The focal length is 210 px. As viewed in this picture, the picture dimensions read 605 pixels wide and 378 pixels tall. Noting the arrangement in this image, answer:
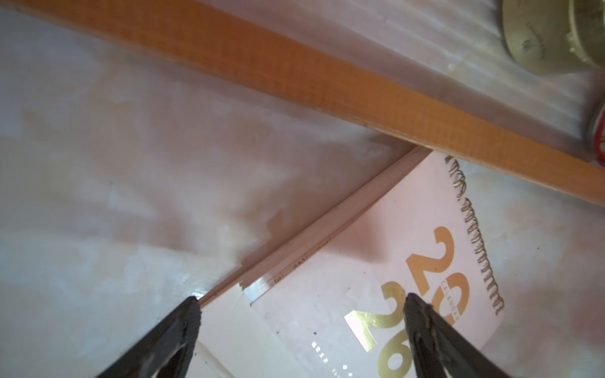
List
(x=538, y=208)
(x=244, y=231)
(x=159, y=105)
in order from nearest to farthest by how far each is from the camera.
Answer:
(x=159, y=105), (x=244, y=231), (x=538, y=208)

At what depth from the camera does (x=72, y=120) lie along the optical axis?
92 mm

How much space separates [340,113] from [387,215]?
0.187 ft

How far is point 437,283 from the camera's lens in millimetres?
135

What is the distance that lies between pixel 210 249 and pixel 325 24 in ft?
0.41

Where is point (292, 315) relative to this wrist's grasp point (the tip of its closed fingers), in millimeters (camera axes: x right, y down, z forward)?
(-3, 10, 9)

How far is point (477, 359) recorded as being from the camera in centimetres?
6.1

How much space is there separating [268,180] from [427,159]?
88mm

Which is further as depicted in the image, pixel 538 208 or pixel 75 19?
pixel 538 208

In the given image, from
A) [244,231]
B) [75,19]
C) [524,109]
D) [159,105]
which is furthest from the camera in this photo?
[524,109]

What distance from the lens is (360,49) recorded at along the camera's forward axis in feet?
0.37

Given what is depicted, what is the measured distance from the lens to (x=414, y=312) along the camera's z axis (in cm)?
8.9

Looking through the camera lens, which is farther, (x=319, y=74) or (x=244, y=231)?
(x=244, y=231)

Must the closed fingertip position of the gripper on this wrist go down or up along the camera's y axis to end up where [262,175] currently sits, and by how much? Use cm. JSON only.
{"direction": "up", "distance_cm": 5.5}

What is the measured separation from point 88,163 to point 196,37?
75 millimetres

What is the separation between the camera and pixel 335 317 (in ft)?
0.37

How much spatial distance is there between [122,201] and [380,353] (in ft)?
0.53

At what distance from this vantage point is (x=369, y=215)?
0.357ft

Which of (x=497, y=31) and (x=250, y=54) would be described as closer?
(x=250, y=54)

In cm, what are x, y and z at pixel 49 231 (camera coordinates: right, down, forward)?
(-11.6, 2.0, 9.8)

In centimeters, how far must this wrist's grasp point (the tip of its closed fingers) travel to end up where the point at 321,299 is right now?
1.8

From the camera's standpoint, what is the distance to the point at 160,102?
0.10 meters

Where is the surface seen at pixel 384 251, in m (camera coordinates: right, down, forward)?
(0.047, 0.034, 0.116)

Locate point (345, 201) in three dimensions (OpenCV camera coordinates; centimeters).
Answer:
(2.8, 0.9, 12.7)

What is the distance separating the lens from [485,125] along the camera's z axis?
0.11 m

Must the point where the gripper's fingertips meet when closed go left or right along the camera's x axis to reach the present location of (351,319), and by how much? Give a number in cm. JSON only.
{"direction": "right", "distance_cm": 2.9}

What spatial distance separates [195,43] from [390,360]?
0.603 ft
